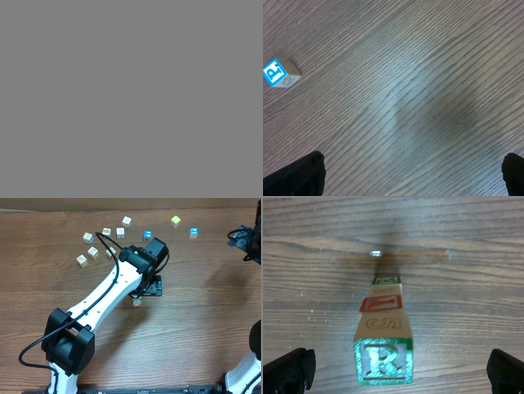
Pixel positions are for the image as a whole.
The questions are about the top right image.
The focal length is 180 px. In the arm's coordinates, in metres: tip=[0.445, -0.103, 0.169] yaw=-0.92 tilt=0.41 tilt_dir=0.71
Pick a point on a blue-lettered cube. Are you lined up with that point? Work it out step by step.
Blue-lettered cube: at (276, 73)
Going straight down, the gripper lands at: (421, 117)
Offset right in the picture ≈ -0.203 m
Offset up in the picture ≈ 0.062 m
Picture right, in the arm's axes = (cos(yaw), sin(yaw)) = (cos(-0.92), sin(-0.92)) = (0.606, -0.796)
Picture up, in the arm's axes = (-sin(yaw), cos(yaw)) = (0.796, 0.606)
Move = offset right × picture right + offset up × picture up = -0.203 × (0.606, -0.796) + 0.062 × (0.796, 0.606) = (-0.074, 0.199) m
New position = tip + move = (0.445, -0.103) + (-0.074, 0.199) = (0.371, 0.096) m
Length of the move = √((-0.074)² + 0.199²) = 0.212 m
Lined up (within 0.02 m)? 0.212 ≥ 0.02, so no
